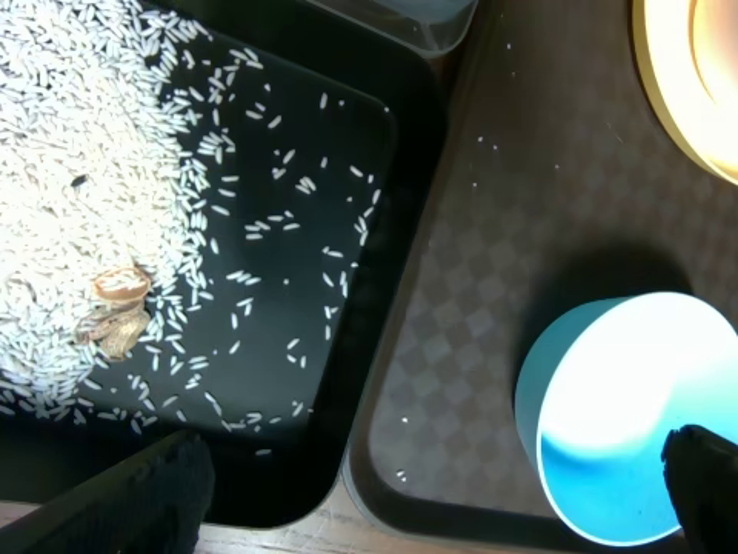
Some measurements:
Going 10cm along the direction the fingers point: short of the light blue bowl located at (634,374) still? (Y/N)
Y
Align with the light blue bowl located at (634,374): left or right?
right
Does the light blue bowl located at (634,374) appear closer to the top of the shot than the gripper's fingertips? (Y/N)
Y
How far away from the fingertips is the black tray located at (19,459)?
18cm
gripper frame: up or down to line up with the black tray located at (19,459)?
down
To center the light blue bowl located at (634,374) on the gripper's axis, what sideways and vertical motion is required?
right: 11cm, down: 9cm
